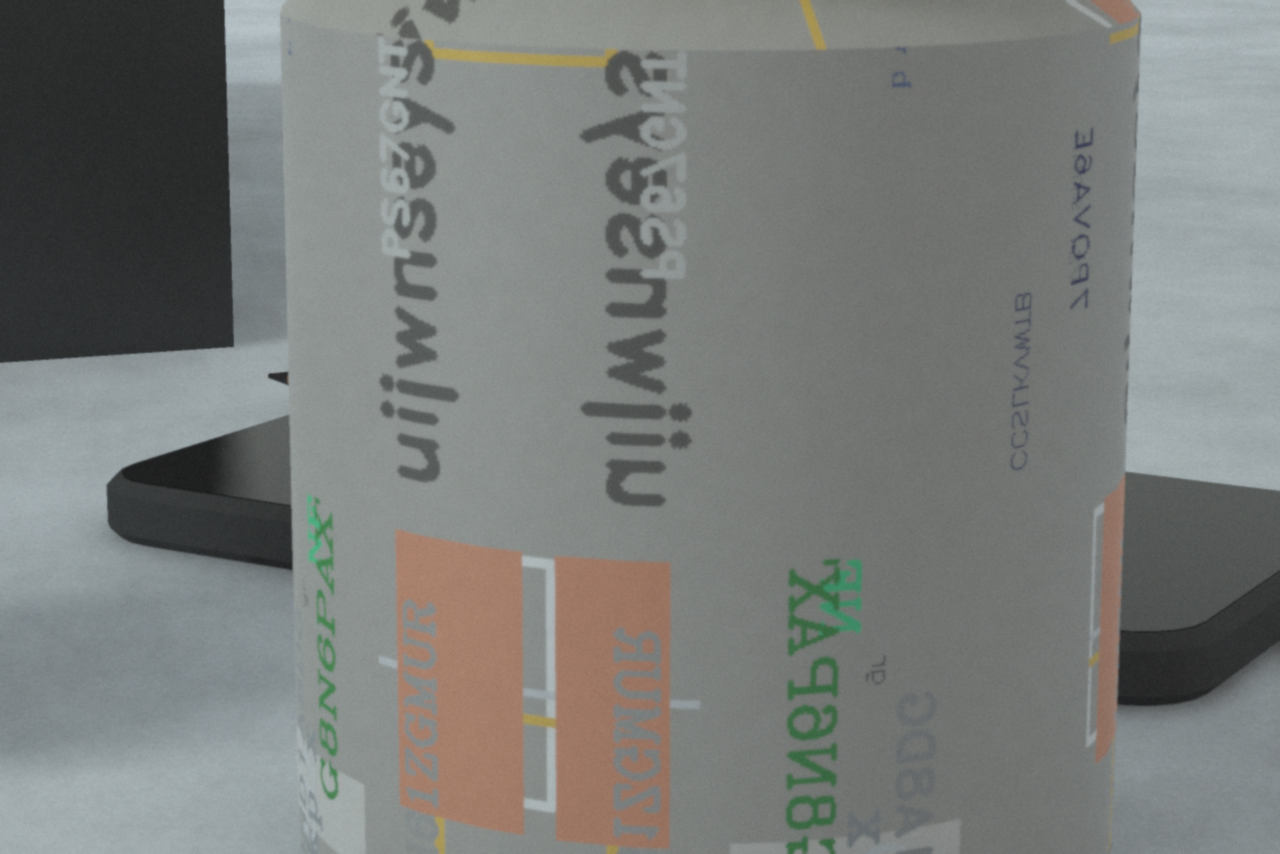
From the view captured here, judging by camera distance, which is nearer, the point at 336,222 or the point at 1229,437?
the point at 336,222

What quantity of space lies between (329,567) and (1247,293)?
35.0cm

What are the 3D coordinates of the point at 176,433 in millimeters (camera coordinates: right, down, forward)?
(-68, 1, 468)

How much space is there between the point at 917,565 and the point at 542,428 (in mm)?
31

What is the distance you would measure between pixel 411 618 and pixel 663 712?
2.3 cm

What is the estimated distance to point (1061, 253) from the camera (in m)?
0.25

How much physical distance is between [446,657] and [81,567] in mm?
152

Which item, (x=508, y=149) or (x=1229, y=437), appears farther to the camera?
(x=1229, y=437)

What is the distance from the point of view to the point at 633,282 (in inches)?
9.43

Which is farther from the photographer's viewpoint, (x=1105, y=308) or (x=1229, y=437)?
(x=1229, y=437)

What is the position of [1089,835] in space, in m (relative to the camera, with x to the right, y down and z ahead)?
(0.038, 0.035, 0.270)

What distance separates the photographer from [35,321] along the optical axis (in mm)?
519

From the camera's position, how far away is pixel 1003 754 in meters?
0.26

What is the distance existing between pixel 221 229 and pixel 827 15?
0.988 ft

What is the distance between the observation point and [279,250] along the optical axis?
628 millimetres

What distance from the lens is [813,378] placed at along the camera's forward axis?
0.792 ft

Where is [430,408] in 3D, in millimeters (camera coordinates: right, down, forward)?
(-16, -1, 249)

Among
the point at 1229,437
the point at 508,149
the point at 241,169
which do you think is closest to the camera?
the point at 508,149

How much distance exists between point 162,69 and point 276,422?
0.337 feet

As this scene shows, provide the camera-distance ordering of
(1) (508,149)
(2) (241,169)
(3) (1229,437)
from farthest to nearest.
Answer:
(2) (241,169), (3) (1229,437), (1) (508,149)

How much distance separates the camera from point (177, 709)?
0.34 m

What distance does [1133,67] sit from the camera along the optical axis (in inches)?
10.27

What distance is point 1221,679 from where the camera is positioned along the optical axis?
0.34 metres
